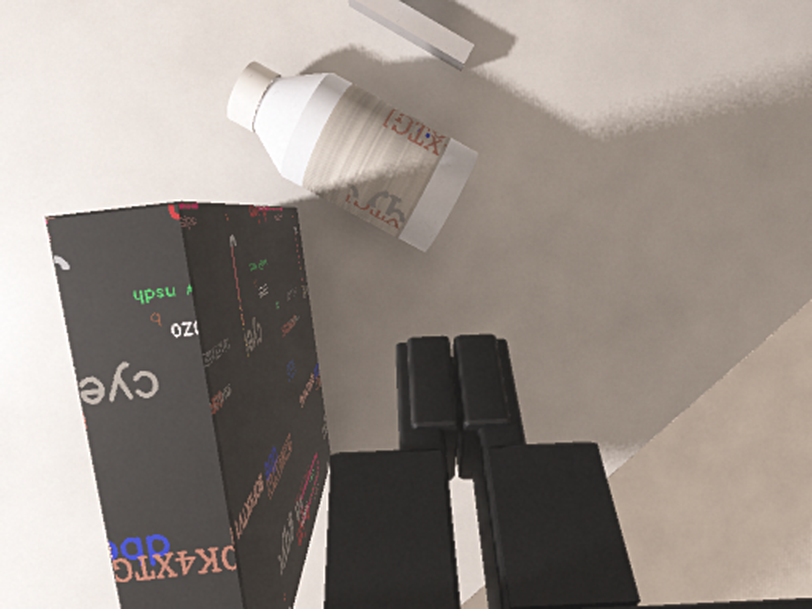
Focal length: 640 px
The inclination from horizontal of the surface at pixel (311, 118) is 5 deg.
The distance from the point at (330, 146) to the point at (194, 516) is 0.174 metres.
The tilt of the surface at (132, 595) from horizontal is 0 deg.
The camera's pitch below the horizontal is 82 deg.
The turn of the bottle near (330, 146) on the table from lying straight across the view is 28 deg.
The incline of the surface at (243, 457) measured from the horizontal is 90 deg.
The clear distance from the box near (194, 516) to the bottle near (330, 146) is 0.012 metres.
